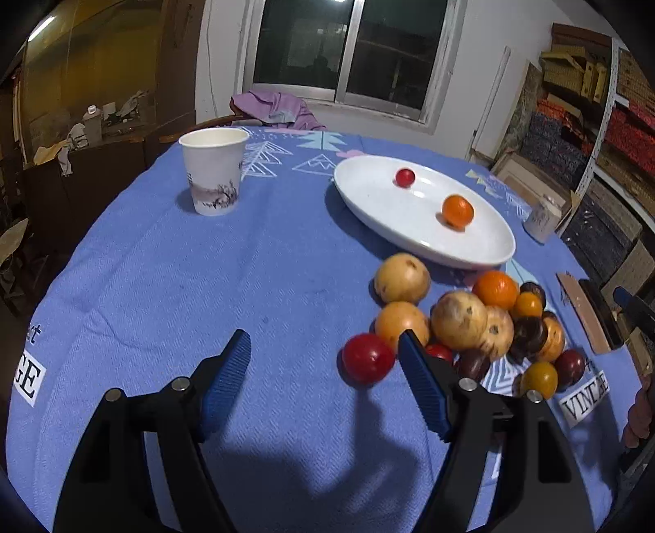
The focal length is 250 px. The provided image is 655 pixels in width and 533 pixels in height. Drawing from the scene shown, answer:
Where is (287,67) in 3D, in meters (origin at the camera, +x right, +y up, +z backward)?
(-0.206, 1.153, -1.078)

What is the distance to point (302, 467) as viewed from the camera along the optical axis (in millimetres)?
103

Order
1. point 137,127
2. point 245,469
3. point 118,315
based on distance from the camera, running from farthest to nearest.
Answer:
point 137,127
point 118,315
point 245,469

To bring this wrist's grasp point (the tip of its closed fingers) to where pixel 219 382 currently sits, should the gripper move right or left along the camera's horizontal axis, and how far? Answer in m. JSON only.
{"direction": "left", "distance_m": 0.037}

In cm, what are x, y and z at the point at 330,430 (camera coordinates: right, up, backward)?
(0.4, -9.1, -12.2)

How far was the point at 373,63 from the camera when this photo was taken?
1.058 metres

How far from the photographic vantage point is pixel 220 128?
23.3 centimetres

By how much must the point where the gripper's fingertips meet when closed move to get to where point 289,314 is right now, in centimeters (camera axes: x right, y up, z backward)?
(-2.4, 0.3, -4.6)

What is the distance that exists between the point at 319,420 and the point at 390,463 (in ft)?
0.165

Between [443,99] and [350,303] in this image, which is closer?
[350,303]

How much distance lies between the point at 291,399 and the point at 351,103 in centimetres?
151.8

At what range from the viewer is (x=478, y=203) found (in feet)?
1.109

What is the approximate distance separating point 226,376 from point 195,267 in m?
0.133

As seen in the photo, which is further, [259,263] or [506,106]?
[506,106]

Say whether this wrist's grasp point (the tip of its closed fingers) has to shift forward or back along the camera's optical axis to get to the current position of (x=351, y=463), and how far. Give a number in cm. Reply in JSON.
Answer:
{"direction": "back", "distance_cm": 2.2}

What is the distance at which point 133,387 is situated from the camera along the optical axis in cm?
11.0

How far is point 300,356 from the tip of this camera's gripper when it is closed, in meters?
0.035

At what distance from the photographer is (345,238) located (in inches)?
10.00

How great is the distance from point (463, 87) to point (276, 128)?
1296mm

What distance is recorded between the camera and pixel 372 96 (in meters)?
1.208

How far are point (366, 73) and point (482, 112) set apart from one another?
0.759 m

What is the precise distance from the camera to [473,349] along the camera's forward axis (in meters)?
0.135

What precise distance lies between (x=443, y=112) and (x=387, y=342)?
1551 millimetres

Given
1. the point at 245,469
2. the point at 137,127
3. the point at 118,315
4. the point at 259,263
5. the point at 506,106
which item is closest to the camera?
the point at 245,469

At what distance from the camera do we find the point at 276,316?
174mm

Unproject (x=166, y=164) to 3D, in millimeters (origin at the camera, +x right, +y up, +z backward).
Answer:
(-253, 170, -322)

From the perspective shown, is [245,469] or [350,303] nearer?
[245,469]
